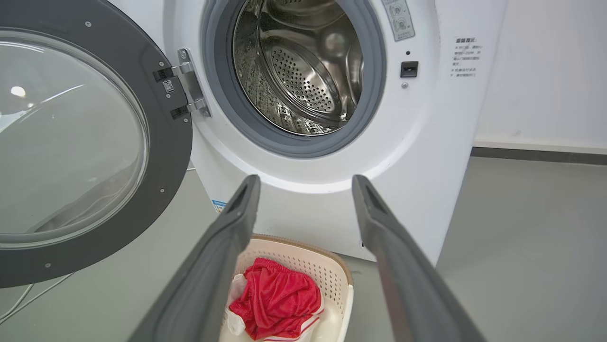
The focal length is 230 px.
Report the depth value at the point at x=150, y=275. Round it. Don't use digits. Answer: seventy-one centimetres
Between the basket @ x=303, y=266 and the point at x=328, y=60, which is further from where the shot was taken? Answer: the point at x=328, y=60
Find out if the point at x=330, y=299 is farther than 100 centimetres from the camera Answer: no
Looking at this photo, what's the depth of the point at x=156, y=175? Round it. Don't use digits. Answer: forty-six centimetres
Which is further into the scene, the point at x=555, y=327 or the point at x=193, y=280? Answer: the point at x=555, y=327
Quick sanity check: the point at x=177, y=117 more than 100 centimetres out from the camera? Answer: no
